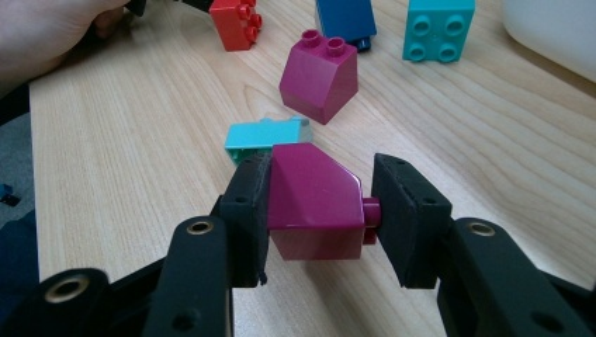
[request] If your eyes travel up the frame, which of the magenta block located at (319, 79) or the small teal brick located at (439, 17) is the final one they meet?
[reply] The small teal brick
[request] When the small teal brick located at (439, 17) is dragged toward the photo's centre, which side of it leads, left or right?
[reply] Left
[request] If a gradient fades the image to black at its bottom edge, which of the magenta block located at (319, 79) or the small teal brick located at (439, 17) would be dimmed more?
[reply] The magenta block
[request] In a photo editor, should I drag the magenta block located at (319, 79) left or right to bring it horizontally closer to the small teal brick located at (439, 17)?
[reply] Right
